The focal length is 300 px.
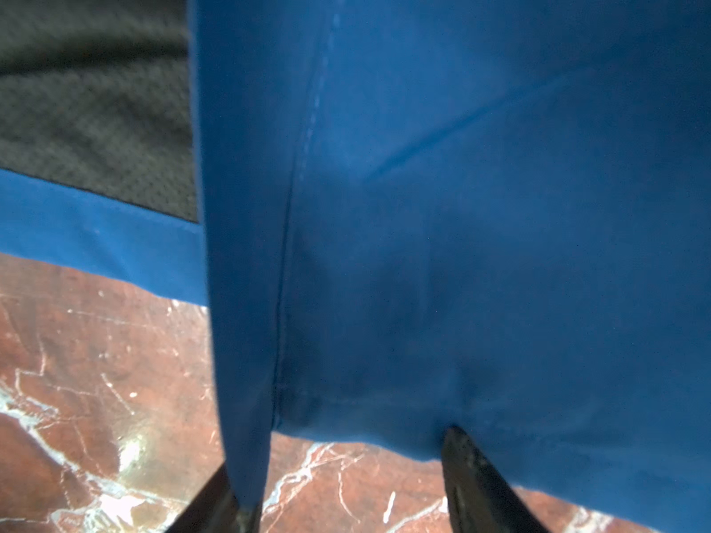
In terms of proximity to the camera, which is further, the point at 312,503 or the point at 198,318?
the point at 312,503

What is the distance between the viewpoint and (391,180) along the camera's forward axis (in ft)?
0.226

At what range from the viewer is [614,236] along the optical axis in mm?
66

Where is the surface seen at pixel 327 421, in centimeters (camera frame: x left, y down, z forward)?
(0.9, 4.6, 9.4)

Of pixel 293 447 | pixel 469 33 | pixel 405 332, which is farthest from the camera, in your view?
pixel 293 447

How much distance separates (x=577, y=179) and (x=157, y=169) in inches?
3.85

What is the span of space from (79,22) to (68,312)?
8.0 cm

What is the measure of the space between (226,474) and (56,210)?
0.270ft

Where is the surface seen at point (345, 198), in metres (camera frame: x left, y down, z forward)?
(0.003, -0.015, 0.071)

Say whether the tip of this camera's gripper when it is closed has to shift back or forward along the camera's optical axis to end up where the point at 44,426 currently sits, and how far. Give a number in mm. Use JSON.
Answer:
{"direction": "forward", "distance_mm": 23}

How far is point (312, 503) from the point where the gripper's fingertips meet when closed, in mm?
40

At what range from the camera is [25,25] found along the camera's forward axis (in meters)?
0.065

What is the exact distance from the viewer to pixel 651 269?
0.220 ft

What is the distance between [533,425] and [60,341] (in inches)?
6.01

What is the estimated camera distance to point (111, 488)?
12.5cm

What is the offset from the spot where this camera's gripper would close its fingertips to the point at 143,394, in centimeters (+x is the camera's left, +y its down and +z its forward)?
(7.3, -0.9, 1.1)

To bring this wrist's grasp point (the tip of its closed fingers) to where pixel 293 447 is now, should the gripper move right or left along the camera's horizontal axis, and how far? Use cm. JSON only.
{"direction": "left", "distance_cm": 1.9}

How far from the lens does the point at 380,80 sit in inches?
2.44

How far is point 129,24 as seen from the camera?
0.063 meters

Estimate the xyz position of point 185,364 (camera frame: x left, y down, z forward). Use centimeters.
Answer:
(5.6, 3.0, 9.8)

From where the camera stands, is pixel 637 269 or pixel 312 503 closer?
pixel 637 269

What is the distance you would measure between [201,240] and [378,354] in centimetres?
5.6

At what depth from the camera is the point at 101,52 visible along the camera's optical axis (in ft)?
0.220

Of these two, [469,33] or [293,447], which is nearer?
[469,33]

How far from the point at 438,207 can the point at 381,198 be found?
13mm

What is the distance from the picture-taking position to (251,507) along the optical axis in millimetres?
78

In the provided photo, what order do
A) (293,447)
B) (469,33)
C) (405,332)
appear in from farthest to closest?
(293,447) > (405,332) > (469,33)
